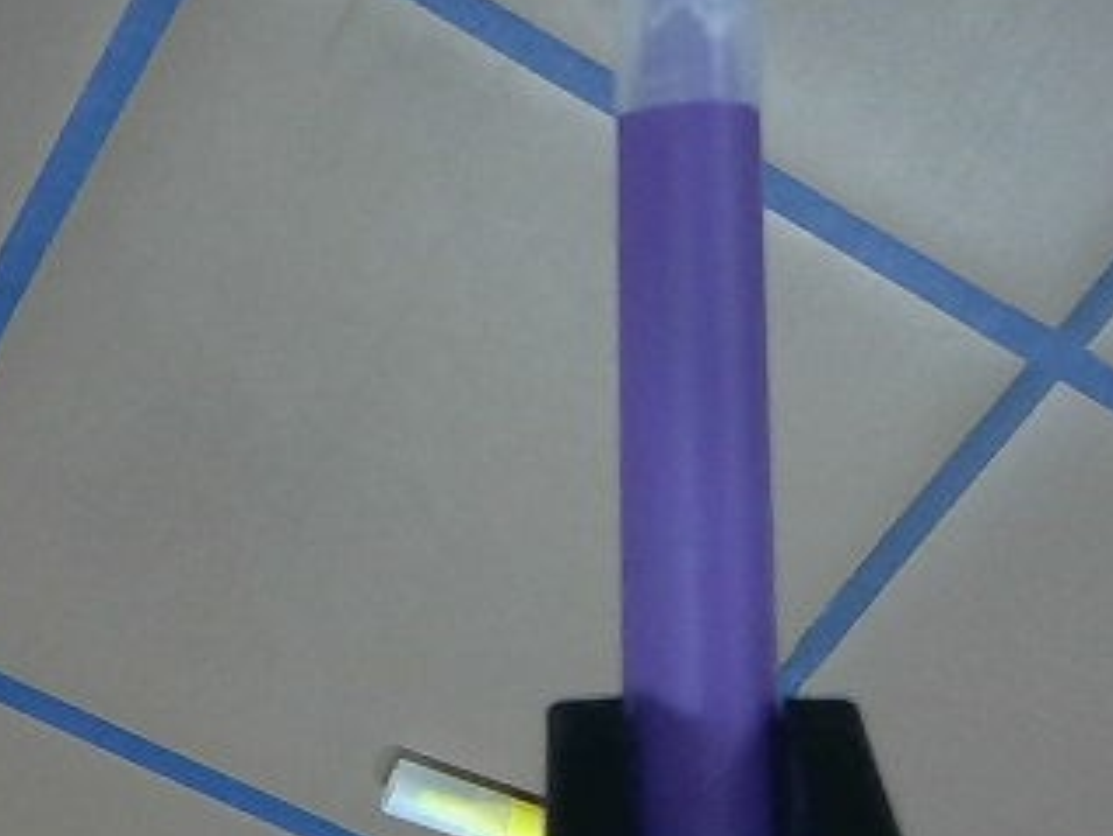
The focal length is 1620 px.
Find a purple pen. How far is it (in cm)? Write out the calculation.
Position in the image: (694, 323)
Opposite edges: (621, 408), (764, 404)
Apparent size = sqrt((764 - 621)^2 + (408 - 404)^2) = 143 px
Real size ≈ 1.4 cm
Distance = focal length * real size / apparent size = 1620 * 1.4 / 143 = 15.9 cm
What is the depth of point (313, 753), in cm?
46.7
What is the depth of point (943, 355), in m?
0.41
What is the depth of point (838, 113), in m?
0.39
